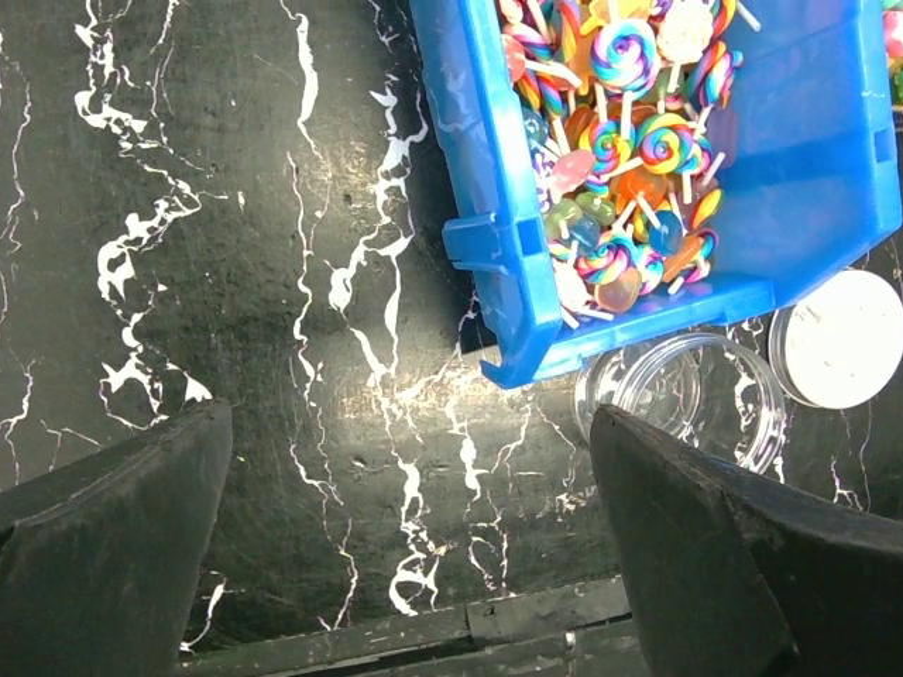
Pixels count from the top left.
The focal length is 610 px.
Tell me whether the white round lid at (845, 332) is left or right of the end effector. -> Right, as far as I can tell.
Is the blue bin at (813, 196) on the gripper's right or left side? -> Should be right.
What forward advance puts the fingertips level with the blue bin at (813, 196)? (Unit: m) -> Around 0.126 m to go.
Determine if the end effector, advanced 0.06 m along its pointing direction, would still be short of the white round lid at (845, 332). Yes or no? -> yes
